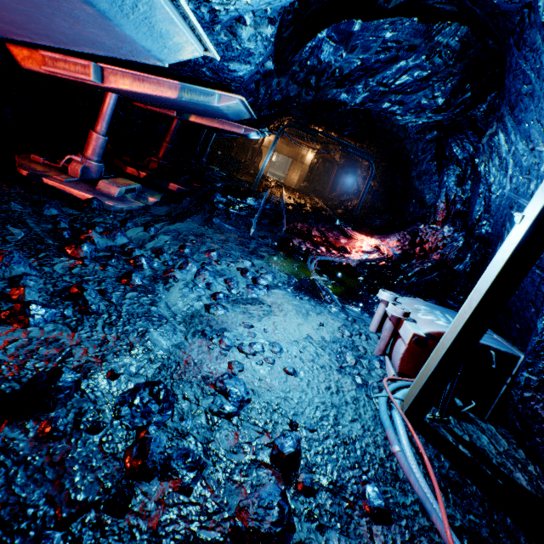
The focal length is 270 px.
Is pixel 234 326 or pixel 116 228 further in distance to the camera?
pixel 116 228

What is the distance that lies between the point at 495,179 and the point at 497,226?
687 millimetres

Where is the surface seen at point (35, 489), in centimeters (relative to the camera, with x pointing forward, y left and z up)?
(119, 103, -95)

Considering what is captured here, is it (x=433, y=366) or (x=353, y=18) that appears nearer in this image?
(x=433, y=366)

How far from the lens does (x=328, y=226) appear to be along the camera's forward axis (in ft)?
33.9

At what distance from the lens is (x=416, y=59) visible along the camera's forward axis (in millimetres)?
4547

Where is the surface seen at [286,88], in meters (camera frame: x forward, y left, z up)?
(5.44, -0.28, 3.66)

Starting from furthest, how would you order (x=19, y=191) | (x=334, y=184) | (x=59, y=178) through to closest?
(x=334, y=184) → (x=59, y=178) → (x=19, y=191)

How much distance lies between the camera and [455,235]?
23.2 feet

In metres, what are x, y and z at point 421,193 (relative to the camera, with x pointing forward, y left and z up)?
(9.60, -5.27, 2.78)

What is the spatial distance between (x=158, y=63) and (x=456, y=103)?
519 cm

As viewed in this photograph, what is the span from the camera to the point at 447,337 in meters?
2.29

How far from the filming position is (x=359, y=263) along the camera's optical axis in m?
7.25

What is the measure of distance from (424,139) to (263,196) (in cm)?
664

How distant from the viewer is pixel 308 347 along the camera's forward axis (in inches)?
119

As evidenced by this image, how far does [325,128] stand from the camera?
36.8 ft

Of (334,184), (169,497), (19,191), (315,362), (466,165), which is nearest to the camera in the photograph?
(169,497)

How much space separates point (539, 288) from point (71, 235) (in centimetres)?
561

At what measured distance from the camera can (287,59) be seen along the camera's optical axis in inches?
198

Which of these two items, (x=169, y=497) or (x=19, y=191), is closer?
(x=169, y=497)

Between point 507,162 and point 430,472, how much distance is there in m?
3.91

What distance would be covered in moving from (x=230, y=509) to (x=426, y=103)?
6.35 metres

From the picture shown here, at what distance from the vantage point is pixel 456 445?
8.24ft
